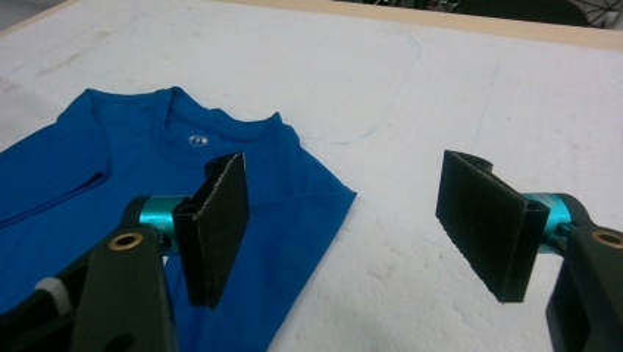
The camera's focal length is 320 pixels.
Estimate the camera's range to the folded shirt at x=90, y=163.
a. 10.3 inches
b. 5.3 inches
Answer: a
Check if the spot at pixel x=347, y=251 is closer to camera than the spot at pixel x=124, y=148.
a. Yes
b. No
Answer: a
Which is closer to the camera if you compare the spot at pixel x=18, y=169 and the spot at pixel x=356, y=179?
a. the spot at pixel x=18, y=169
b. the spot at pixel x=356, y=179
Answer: b
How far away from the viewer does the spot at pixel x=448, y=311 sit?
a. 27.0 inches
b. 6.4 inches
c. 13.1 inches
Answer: b
